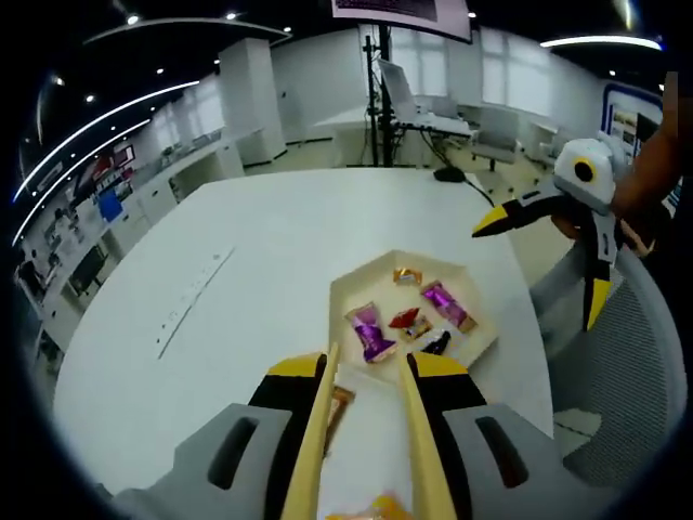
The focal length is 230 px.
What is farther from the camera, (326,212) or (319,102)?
(319,102)

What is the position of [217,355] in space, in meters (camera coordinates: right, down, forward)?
(-0.211, 0.143, 0.259)

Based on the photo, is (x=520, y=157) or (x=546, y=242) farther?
(x=520, y=157)

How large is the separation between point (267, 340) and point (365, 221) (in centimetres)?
30.5

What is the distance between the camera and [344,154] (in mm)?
2184

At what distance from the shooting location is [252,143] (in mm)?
3333

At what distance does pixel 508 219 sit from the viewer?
220mm

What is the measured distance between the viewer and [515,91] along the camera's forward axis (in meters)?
2.700

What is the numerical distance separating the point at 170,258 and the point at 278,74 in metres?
4.766

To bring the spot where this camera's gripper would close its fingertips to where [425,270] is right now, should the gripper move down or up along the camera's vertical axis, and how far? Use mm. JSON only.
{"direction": "up", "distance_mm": 30}

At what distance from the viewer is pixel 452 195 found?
545 millimetres

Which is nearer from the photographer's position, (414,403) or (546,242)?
(414,403)

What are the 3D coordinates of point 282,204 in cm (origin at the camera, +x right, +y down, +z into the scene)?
(-22.0, -14.3, 58.6)

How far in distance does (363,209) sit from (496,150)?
2426 mm

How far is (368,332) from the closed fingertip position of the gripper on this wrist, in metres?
0.136

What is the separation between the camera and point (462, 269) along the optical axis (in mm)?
307

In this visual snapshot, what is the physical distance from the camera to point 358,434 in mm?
184

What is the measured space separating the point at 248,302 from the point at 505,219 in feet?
1.253

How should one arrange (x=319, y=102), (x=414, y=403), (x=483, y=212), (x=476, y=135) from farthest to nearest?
1. (x=319, y=102)
2. (x=476, y=135)
3. (x=483, y=212)
4. (x=414, y=403)

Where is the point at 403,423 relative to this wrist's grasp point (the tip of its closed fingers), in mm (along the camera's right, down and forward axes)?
(45, 123, 66)

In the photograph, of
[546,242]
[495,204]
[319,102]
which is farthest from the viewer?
[319,102]

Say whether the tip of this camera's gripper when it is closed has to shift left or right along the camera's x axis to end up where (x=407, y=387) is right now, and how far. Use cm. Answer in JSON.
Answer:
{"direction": "right", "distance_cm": 1.9}

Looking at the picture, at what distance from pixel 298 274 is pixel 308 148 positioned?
170.61 inches

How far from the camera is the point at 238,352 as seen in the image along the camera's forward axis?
264 millimetres

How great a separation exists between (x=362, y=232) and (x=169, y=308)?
43.1 cm

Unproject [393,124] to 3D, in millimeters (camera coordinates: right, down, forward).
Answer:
(103, -448, 677)

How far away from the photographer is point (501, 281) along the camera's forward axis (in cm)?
32.0
